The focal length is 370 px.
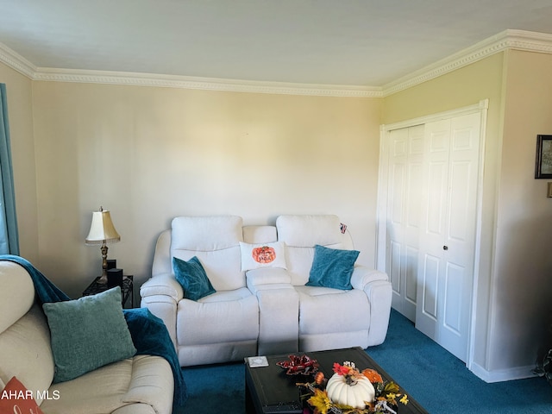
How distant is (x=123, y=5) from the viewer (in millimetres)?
2135

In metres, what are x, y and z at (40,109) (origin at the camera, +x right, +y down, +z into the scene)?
(-2.23, -0.92, 3.52)

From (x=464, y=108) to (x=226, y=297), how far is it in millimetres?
2450

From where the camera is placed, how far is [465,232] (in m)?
2.99

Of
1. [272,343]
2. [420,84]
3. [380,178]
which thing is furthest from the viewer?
[380,178]

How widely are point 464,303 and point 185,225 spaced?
249 cm

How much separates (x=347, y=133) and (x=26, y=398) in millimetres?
3655

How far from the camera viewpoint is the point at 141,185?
377 cm

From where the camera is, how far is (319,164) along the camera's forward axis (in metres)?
4.18

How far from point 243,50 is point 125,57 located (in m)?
1.03

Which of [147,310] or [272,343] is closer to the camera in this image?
[147,310]

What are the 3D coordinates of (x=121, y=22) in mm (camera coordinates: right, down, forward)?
(-994, -1182, 2395)

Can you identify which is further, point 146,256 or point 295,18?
point 146,256

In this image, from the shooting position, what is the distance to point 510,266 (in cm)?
269

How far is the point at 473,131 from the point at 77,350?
304cm

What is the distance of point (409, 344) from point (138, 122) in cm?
331

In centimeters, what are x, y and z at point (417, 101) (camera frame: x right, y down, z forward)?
(137, -103, 363)

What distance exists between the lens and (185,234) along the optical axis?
11.4ft

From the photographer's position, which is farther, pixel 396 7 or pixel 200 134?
pixel 200 134

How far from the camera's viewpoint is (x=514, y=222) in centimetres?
267

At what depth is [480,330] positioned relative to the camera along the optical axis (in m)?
2.80

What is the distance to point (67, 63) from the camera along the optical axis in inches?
131

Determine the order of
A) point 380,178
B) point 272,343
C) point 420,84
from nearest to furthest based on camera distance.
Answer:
point 272,343, point 420,84, point 380,178
